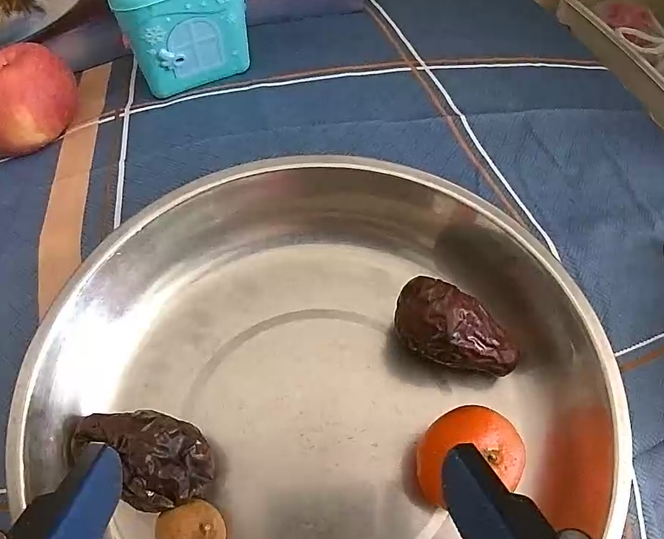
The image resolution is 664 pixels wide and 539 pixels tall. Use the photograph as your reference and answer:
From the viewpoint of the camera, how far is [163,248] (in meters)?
0.18

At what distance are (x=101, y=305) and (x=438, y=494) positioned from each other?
146 millimetres

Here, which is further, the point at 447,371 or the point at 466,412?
the point at 447,371

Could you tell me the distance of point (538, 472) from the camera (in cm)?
15.0

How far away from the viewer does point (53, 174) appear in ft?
0.74

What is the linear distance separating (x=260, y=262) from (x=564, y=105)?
237 mm

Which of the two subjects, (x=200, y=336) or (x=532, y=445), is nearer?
(x=532, y=445)

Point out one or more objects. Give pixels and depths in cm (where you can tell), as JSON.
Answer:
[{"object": "tangerine", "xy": [484, 447]}, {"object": "teal house-shaped box", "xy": [185, 26], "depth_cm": 22.8}, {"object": "longan", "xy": [192, 534], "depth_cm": 12.4}, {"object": "steel dish", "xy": [318, 174], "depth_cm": 19.0}]

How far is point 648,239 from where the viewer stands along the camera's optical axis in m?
0.21

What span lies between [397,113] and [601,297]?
150 mm

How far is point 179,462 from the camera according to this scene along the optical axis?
0.13 m

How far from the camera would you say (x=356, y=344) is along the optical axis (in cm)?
18.1

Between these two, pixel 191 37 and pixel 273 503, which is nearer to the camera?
pixel 273 503

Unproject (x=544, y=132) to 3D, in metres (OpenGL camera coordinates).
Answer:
(0.133, 0.088, -0.253)

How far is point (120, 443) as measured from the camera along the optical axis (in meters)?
0.13

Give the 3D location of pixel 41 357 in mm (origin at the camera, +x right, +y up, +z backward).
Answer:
(-109, -31, -143)

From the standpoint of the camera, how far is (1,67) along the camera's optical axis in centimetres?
20.4

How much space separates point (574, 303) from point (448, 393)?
0.203 ft
